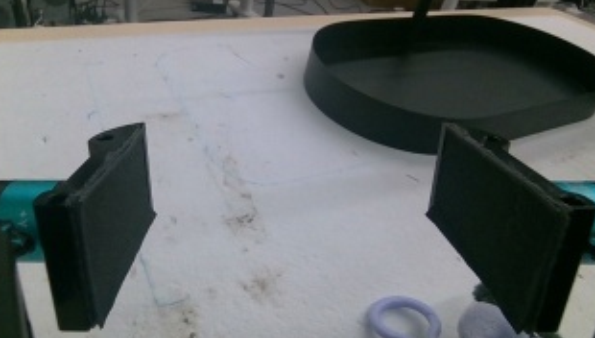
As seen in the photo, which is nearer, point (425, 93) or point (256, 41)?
point (425, 93)

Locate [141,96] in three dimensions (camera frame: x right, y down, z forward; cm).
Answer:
(-10.9, -5.0, 27.8)

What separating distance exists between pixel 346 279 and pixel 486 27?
37.5cm

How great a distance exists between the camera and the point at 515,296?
86mm

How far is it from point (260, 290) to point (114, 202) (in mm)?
117

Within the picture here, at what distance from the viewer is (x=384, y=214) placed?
23.6 cm

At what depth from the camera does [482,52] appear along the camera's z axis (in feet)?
1.50

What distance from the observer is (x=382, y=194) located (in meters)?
0.25

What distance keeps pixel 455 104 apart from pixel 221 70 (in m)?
0.19

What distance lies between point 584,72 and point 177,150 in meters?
0.39

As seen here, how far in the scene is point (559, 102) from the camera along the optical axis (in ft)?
1.06

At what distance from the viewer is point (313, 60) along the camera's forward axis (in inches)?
12.05

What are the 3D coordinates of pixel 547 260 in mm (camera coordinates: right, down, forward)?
(43, 16, 78)

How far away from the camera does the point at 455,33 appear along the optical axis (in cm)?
44.7

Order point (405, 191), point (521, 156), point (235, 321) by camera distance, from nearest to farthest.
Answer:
point (235, 321) < point (405, 191) < point (521, 156)

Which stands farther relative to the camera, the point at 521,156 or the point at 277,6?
the point at 277,6

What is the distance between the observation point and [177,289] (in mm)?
175

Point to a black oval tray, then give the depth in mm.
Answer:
(386, 121), 276 mm
